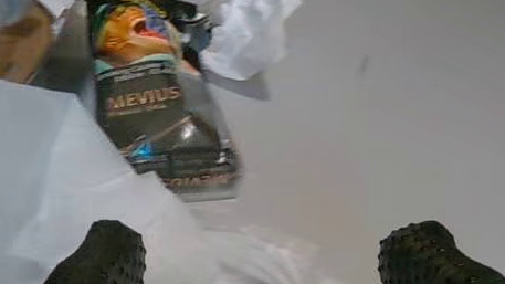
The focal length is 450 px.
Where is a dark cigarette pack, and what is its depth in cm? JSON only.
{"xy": [155, 93], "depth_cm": 17.3}
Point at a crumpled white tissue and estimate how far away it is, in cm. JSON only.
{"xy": [240, 16], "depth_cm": 23.1}
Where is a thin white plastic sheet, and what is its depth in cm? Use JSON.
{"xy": [45, 191], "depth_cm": 12.4}
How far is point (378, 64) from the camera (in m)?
0.27
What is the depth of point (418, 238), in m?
0.09
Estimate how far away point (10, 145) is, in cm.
12.6
